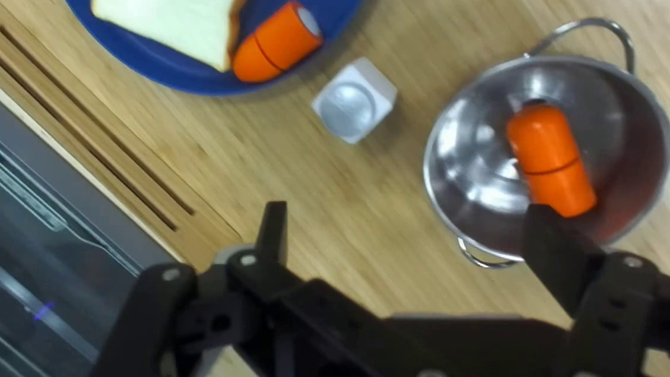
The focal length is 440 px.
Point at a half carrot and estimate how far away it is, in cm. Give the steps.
Location: (550, 157)
Endpoints: (528, 105), (572, 216)
Size in the image = sqrt((572 - 528)^2 + (216 - 105)^2) = 119 px
Actual size ≈ 7.1 cm
Depth = focal length * actual size / size in the image = 440 * 7.1 / 119 = 26.3 cm
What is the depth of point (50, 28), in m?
0.349
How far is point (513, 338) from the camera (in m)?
0.089
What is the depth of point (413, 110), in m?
0.296
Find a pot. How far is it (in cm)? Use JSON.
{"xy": [631, 146], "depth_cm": 24.9}
